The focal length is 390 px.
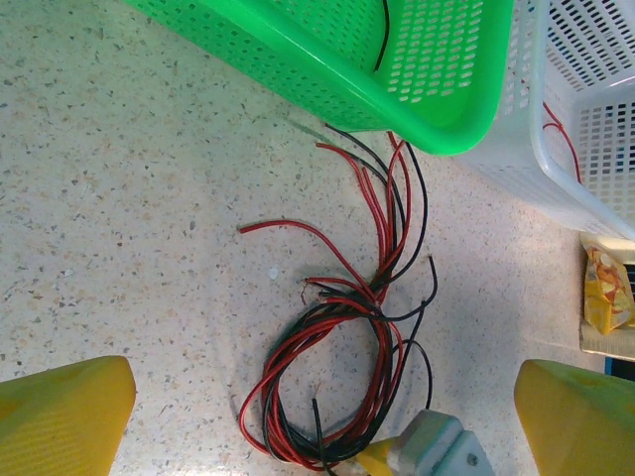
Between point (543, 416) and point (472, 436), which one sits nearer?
point (543, 416)

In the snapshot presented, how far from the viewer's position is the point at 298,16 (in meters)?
0.276

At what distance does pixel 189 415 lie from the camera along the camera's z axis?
0.226 meters

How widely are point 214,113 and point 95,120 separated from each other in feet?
0.223

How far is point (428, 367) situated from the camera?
343 mm

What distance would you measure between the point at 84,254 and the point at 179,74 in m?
0.116

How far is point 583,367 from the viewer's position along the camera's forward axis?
22.52 inches

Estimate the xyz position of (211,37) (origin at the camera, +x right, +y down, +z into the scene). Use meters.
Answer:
(-0.056, -0.106, 0.203)

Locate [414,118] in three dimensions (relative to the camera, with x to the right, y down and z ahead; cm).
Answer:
(5.2, -6.4, 20.7)

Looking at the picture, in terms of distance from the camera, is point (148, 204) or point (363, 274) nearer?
point (148, 204)

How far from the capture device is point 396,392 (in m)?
0.321

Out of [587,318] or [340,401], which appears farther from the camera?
[587,318]

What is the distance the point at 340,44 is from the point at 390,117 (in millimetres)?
135

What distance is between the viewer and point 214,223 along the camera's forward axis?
239 millimetres

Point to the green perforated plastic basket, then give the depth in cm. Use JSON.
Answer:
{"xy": [446, 129], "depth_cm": 23.4}

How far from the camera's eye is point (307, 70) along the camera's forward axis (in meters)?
0.178

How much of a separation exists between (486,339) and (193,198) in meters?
0.344

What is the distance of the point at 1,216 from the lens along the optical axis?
0.583 feet
